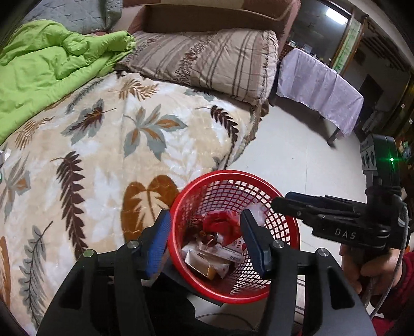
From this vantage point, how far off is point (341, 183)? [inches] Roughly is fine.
About 42 inches.
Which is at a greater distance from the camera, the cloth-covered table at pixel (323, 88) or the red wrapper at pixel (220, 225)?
The cloth-covered table.
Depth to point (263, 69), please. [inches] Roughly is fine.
About 15 inches.
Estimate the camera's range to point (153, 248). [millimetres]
About 79 millimetres.
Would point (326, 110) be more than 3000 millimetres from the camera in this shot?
No.
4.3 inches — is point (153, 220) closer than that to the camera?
No.
